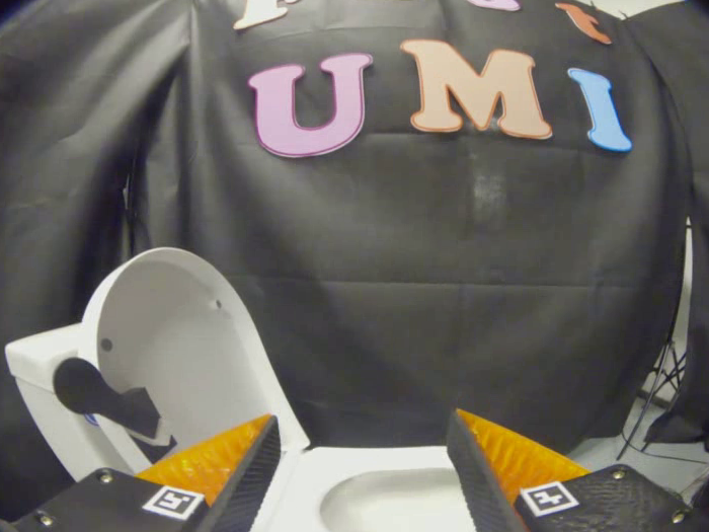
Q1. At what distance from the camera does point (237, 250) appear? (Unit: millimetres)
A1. 757 millimetres.

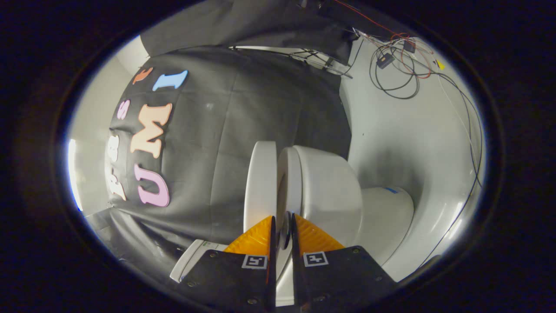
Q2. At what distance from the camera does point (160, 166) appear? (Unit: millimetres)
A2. 624 millimetres.

